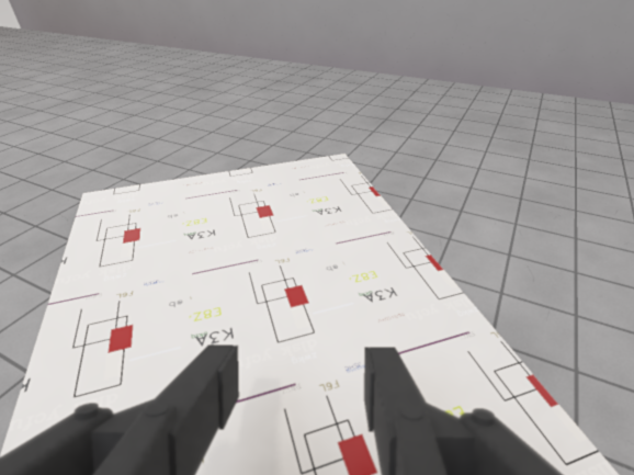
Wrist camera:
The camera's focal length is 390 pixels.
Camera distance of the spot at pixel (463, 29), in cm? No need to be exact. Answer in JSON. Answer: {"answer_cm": 54}
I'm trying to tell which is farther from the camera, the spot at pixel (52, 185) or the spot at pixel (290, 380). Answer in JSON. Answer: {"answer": "spot at pixel (52, 185)"}
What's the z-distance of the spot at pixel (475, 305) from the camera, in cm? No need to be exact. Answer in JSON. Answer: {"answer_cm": 20}
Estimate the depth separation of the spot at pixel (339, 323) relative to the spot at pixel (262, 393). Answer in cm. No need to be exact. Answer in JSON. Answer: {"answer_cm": 3}
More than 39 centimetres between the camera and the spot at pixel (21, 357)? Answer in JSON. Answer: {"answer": false}
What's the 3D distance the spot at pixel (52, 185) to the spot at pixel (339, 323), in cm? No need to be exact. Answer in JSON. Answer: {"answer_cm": 26}
